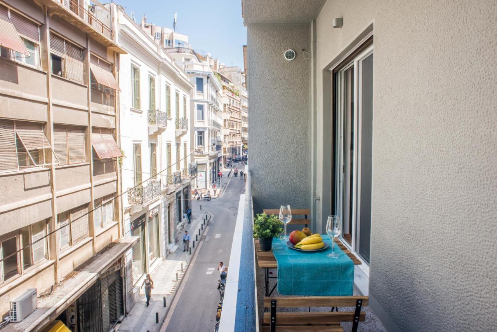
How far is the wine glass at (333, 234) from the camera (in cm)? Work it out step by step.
Endpoints: (333, 215), (333, 258)
Actual size ≈ 36.0 cm
Size in pixels = 258 - 215 = 43 px
Focal length ≈ 340 px
Depth = focal length × actual size / size in pixels = 340 × 36.0 / 43 = 284.7 cm
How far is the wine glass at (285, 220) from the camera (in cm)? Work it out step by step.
Endpoints: (285, 204), (285, 240)
Actual size ≈ 35.9 cm
Size in pixels = 240 - 204 = 36 px
Depth = focal length × actual size / size in pixels = 340 × 35.9 / 36 = 339.1 cm
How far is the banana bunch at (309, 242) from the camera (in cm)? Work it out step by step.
Endpoints: (294, 247), (322, 238)
Actual size ≈ 25.4 cm
Size in pixels = √((322 - 294)² + (247 - 238)²) = 29 px
Depth = focal length × actual size / size in pixels = 340 × 25.4 / 29 = 297.8 cm
